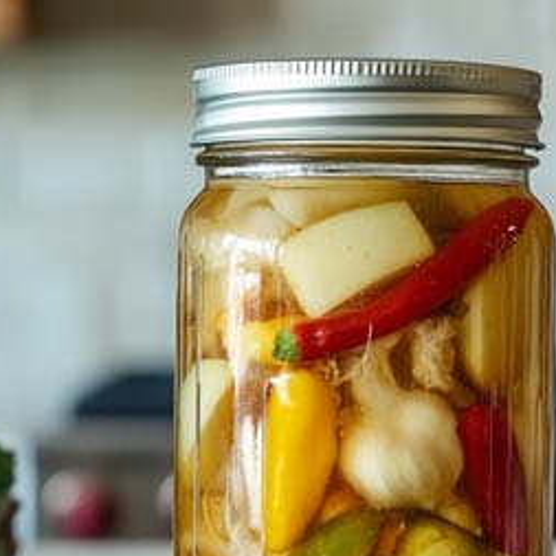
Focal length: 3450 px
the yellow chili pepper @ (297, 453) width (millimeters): 15
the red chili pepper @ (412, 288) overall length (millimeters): 64
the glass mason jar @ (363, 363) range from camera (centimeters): 74.3
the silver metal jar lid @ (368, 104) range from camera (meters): 0.764
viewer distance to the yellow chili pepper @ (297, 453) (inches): 29.5
